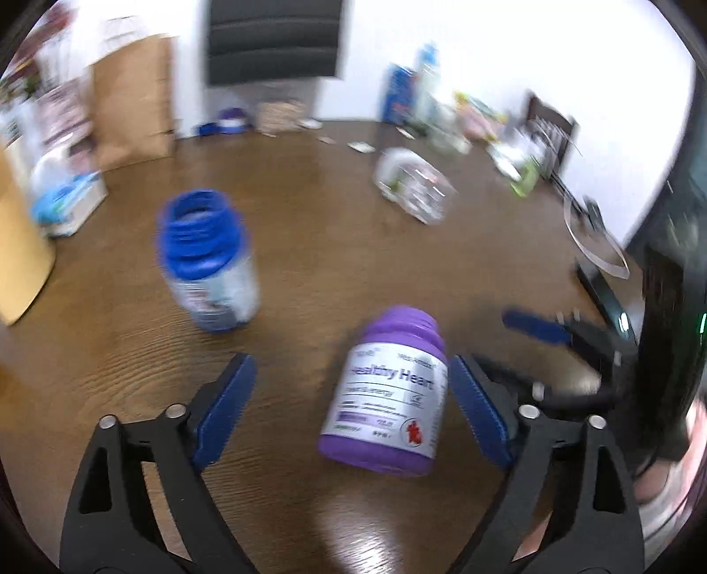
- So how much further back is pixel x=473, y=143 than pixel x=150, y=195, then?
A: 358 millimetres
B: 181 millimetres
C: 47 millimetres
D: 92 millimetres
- A
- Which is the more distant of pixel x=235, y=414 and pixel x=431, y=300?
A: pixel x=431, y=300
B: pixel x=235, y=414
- A
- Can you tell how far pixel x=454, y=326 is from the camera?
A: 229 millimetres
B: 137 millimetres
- A
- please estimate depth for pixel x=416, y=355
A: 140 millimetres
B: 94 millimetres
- A
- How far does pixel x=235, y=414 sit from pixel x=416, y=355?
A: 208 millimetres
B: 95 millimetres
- B
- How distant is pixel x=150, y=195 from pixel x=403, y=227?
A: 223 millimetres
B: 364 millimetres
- B
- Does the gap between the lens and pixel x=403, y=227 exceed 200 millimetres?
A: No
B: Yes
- B
